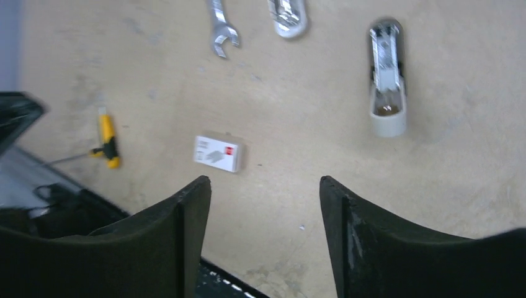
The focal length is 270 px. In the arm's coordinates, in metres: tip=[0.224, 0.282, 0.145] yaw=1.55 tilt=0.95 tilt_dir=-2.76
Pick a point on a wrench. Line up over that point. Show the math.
Wrench: at (223, 31)
Going straight down, the gripper lands at: (329, 163)
Error right in the picture ≈ -0.112 m
Error up in the picture ≈ 0.140 m
Picture right, in the arm's axes = (cos(yaw), sin(yaw)) = (cos(1.55), sin(1.55)) = (0.021, 1.000)
Picture up, in the arm's axes = (-sin(yaw), cos(yaw)) = (-1.000, 0.021)
Move = error right × picture right + error up × picture up = -0.112 × (0.021, 1.000) + 0.140 × (-1.000, 0.021) = (-0.142, -0.109) m
Goal = tip + move = (0.224, 0.282) + (-0.142, -0.109) = (0.082, 0.173) m
Length of the move = √((-0.142)² + (-0.109)²) = 0.179 m
Lined up to begin with (within 0.02 m)? 0.179 ≥ 0.02, so no
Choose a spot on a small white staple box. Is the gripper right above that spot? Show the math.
Small white staple box: at (216, 153)
Going straight down, the gripper lands at: (329, 163)
Error right in the picture ≈ -0.120 m
Error up in the picture ≈ 0.008 m
Picture right, in the arm's axes = (cos(yaw), sin(yaw)) = (cos(1.55), sin(1.55)) = (0.021, 1.000)
Picture up, in the arm's axes = (-sin(yaw), cos(yaw)) = (-1.000, 0.021)
Move = error right × picture right + error up × picture up = -0.120 × (0.021, 1.000) + 0.008 × (-1.000, 0.021) = (-0.011, -0.120) m
Goal = tip + move = (0.224, 0.282) + (-0.011, -0.120) = (0.213, 0.162) m
Length of the move = √((-0.011)² + (-0.120)²) = 0.121 m
Lined up (within 0.02 m)? 0.121 ≥ 0.02, so no
